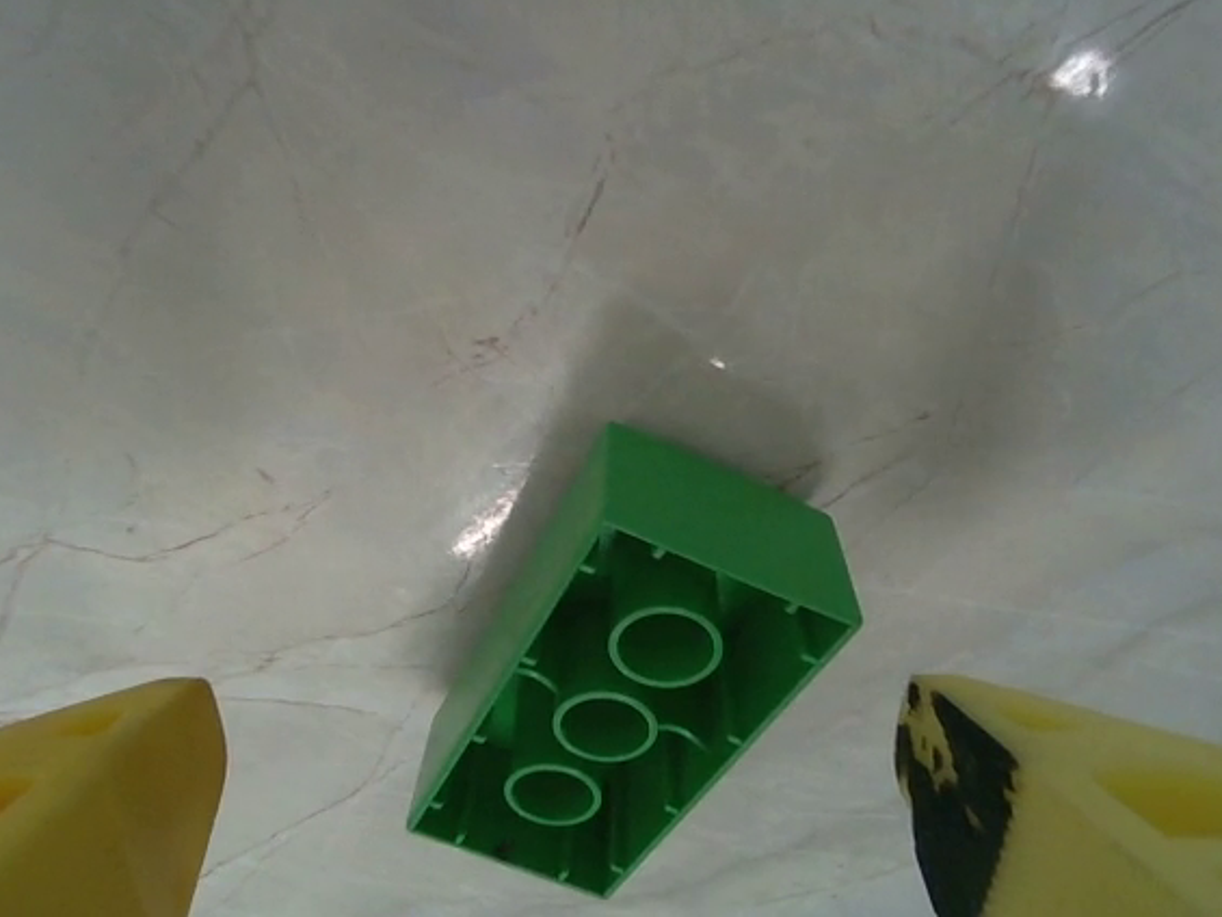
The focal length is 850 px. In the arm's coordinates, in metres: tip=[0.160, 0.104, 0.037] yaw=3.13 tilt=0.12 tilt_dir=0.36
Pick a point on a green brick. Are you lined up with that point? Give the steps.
Green brick: pixel (680, 597)
Going straight down, the gripper lands at: (569, 622)
Offset right in the picture ≈ 0.013 m
Offset up in the picture ≈ 0.009 m
Picture right, in the arm's axes = (cos(yaw), sin(yaw)) = (cos(3.13), sin(3.13)) = (-1.000, 0.012)
Picture up, in the arm's axes = (-sin(yaw), cos(yaw)) = (-0.012, -1.000)
Move = offset right * picture right + offset up * picture up = 0.013 * (-1.000, 0.012) + 0.009 * (-0.012, -1.000) = (-0.013, -0.009) m
Target = tip + move = (0.160, 0.104) + (-0.013, -0.009) = (0.147, 0.095) m
Distance to move = sqrt((-0.013)^2 + (-0.009)^2) = 0.016 m
Lined up (within 0.02 m)? 0.016 < 0.02, so yes
